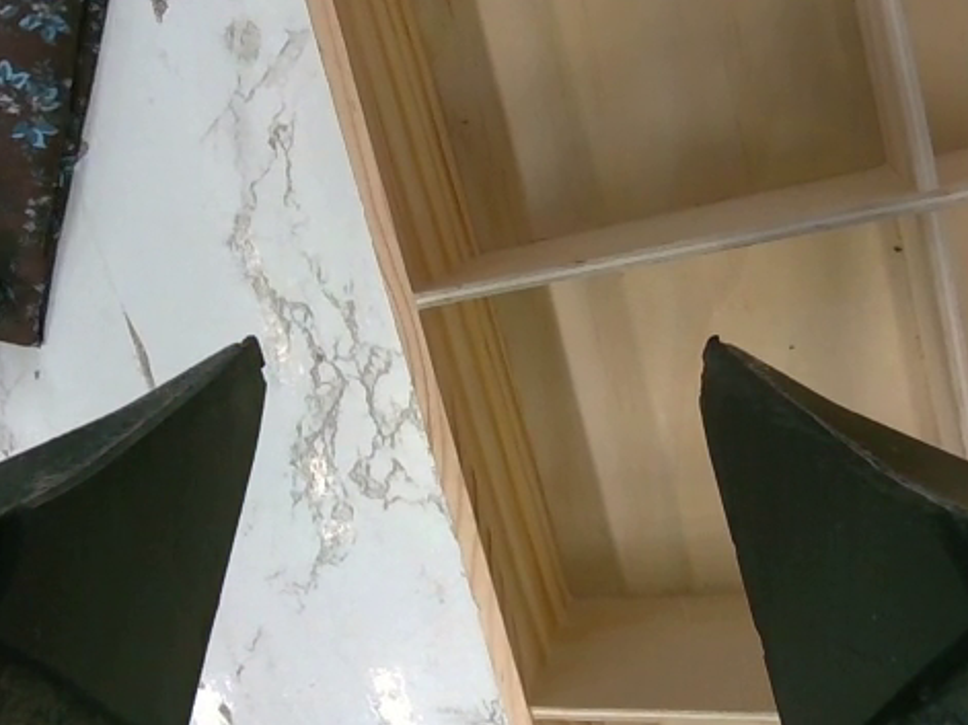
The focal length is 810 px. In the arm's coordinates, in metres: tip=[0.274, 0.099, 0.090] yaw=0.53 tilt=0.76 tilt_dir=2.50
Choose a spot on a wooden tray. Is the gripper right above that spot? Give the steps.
Wooden tray: pixel (393, 229)
Where the gripper would land: (577, 279)
Offset right in the image ≈ -0.031 m
Offset up in the image ≈ 0.020 m
Image right, in the arm's axes = (cos(yaw), sin(yaw)) = (cos(0.53), sin(0.53)) = (0.863, 0.506)
Image up, in the arm's axes = (-sin(yaw), cos(yaw)) = (-0.506, 0.863)
Move = offset right * image right + offset up * image up = -0.031 * (0.863, 0.506) + 0.020 * (-0.506, 0.863) = (-0.037, 0.002) m
Goal = tip + move = (0.274, 0.099) + (-0.037, 0.002) = (0.237, 0.101) m
Length of the move = sqrt((-0.037)^2 + 0.002^2) = 0.037 m
Lined up (within 0.02 m)? 0.037 >= 0.02, so no
